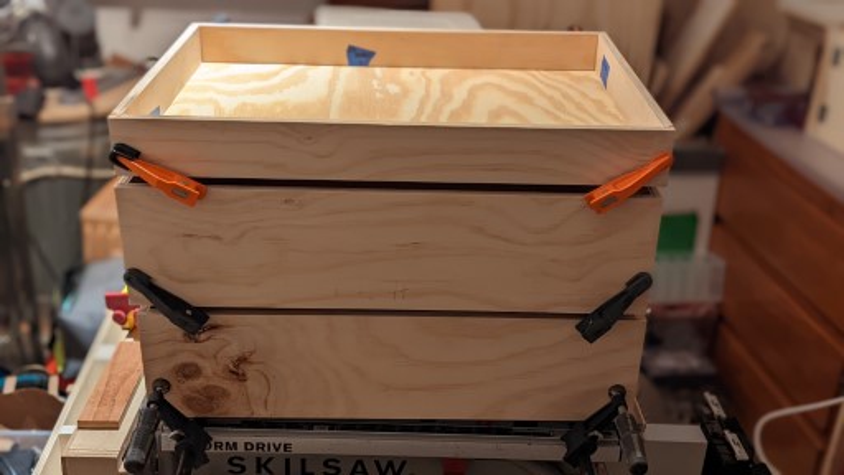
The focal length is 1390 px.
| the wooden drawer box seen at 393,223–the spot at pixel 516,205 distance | 0.12 metres |
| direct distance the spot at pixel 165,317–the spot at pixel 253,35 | 0.41 metres |
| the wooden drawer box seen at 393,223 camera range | 1.37 metres |
